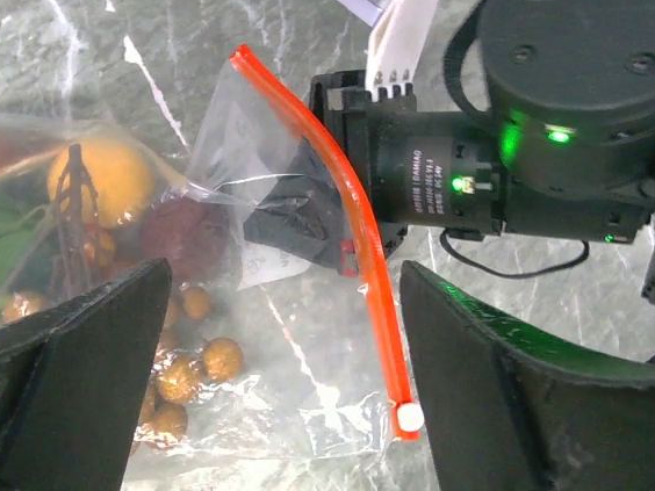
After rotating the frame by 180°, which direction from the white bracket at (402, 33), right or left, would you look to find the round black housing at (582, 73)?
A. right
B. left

B

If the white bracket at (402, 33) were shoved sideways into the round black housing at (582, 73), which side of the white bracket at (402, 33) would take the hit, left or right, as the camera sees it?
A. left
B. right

B

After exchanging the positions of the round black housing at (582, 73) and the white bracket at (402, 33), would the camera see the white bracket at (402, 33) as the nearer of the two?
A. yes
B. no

A

